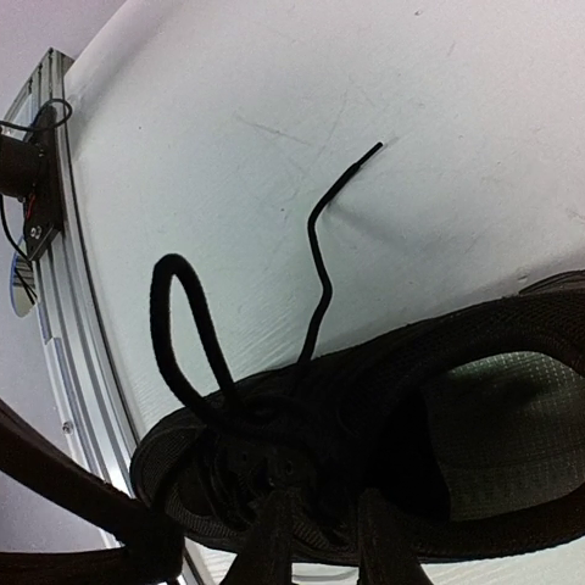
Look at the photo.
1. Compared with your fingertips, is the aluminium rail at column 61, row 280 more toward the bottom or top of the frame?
top
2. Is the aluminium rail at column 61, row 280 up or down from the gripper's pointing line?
down
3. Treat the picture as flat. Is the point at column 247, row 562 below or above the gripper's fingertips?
below
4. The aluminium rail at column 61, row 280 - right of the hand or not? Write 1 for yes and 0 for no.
0
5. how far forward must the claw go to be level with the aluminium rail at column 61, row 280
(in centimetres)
25.2 centimetres
